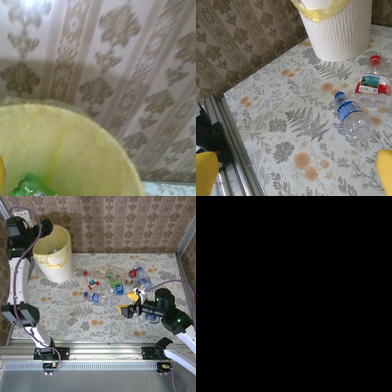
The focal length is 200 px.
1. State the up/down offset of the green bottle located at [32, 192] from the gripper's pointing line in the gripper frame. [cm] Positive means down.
25.9
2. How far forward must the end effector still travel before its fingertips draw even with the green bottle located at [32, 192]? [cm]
17.7
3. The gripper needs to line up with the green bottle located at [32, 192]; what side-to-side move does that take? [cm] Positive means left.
12.9
